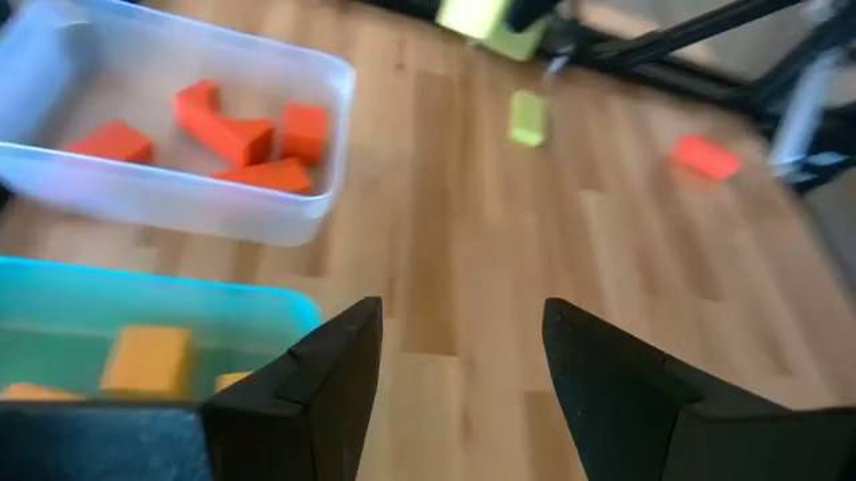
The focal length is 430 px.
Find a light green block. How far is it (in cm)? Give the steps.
Pixel: (527, 119)
Endpoints: (509, 117), (545, 120)
Span in pixels = sqrt((545 - 509)^2 + (120 - 117)^2) = 36 px
Real span: about 3.8 cm
Depth = focal length * real span / span in pixels = 430 * 3.8 / 36 = 45.4 cm
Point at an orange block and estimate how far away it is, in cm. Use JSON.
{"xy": [114, 142], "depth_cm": 26.7}
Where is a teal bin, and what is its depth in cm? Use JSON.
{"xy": [70, 305], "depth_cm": 21.2}
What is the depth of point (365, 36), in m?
0.438
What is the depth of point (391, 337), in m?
0.279
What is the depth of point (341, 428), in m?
0.069
